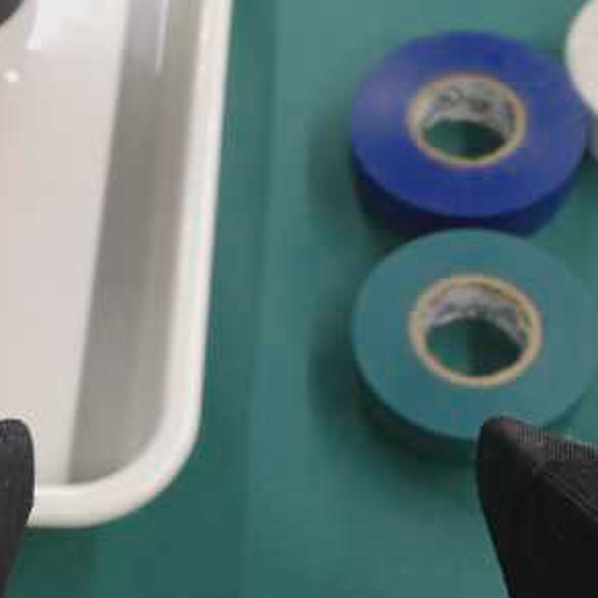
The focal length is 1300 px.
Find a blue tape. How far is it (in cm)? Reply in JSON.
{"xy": [488, 80], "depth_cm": 41.8}
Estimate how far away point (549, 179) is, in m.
0.397
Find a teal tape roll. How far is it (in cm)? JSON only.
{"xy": [447, 277], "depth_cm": 38.4}
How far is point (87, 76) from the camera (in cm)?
44.8
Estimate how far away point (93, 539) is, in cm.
36.9
